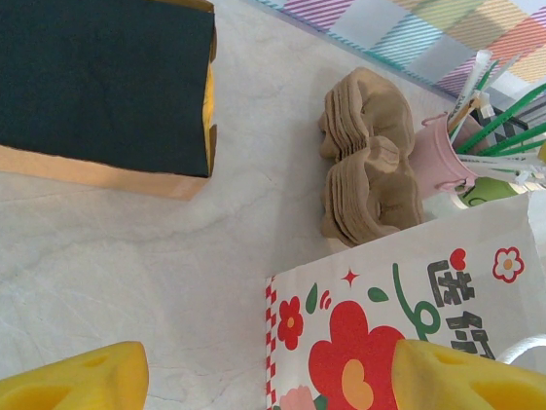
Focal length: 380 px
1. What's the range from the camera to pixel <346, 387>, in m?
0.264 meters
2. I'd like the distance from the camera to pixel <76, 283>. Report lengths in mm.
304 millimeters
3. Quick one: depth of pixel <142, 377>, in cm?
8.9 centimeters
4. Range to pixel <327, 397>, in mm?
279 millimeters
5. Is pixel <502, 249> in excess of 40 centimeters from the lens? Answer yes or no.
no
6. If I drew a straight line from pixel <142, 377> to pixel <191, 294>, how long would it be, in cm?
26.9 centimeters
